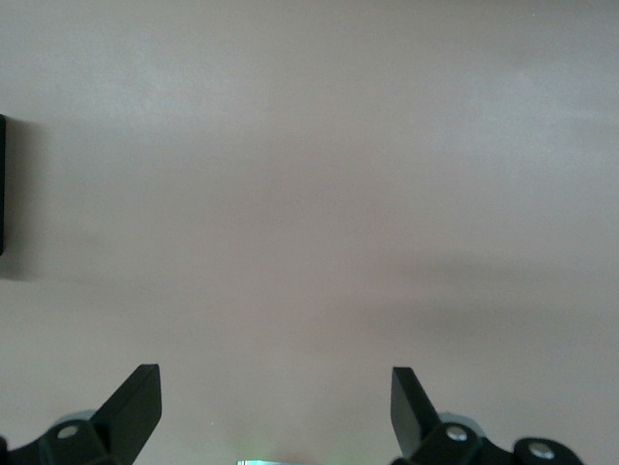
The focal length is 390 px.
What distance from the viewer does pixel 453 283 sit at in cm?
62.3

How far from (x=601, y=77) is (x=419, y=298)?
1.364 feet

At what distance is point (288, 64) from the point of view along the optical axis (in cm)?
56.5

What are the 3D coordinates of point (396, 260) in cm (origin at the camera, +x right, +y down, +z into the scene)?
(13.7, 4.5, 61.7)

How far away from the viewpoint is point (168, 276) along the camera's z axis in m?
0.62

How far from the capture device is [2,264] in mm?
619

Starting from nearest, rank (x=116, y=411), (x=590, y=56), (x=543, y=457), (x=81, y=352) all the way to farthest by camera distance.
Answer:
(x=543, y=457), (x=116, y=411), (x=590, y=56), (x=81, y=352)

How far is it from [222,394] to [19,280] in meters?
0.38

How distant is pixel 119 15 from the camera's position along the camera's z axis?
55.3 cm

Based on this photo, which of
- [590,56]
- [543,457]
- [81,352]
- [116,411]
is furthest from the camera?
[81,352]

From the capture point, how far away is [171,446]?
26.63 inches

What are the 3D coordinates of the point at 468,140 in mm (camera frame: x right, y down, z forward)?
(236, -136, 584)

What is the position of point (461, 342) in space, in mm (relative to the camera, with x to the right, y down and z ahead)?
(249, 179, 641)

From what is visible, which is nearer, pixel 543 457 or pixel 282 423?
pixel 543 457

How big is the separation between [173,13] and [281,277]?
415 millimetres

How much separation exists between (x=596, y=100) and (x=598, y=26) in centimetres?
9.9

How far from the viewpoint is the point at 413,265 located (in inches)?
24.33

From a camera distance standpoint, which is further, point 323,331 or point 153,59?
point 323,331

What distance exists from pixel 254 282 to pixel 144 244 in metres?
0.18

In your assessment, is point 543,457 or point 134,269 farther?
point 134,269

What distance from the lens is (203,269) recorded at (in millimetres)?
620

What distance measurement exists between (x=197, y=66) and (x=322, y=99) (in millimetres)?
187

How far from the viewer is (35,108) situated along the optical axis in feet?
1.89
